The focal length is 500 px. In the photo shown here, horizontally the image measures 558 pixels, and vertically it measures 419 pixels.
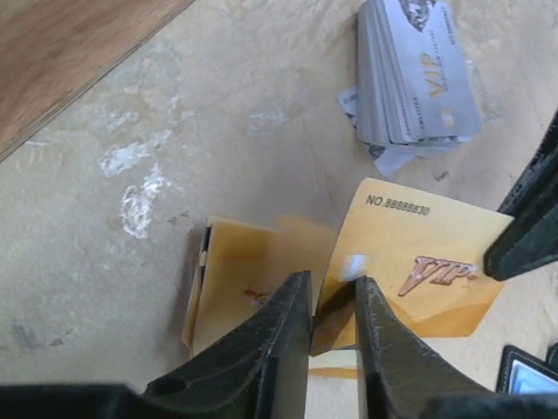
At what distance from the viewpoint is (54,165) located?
214 mm

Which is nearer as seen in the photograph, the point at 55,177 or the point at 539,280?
the point at 55,177

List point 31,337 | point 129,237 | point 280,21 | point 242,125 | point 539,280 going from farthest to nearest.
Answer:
point 539,280 > point 280,21 > point 242,125 > point 129,237 > point 31,337

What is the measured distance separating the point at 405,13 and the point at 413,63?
31 mm

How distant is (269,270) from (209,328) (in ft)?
0.111

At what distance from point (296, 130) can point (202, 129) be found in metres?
0.049

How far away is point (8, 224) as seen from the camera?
0.668 ft

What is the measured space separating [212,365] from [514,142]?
323 millimetres

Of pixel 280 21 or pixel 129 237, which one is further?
pixel 280 21

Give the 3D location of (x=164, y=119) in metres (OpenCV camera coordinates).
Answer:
(-0.050, -0.040, 0.236)

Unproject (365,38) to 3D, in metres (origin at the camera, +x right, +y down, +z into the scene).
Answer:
(0.049, -0.097, 0.278)

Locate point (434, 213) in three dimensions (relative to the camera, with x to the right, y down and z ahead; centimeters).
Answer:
(4.7, 0.1, 14.8)

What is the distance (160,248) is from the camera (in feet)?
0.735

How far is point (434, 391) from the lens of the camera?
0.069 m

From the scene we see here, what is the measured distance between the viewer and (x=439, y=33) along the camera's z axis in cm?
28.9

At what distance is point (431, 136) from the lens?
0.269 m

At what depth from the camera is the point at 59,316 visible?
0.204m

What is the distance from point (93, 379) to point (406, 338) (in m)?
0.151

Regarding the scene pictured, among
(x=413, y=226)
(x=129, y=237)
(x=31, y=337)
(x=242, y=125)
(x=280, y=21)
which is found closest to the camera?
(x=413, y=226)

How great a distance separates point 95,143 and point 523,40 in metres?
0.325

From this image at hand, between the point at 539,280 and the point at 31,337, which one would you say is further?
the point at 539,280

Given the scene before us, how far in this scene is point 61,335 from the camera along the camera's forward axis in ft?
0.665

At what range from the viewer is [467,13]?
1.138 ft
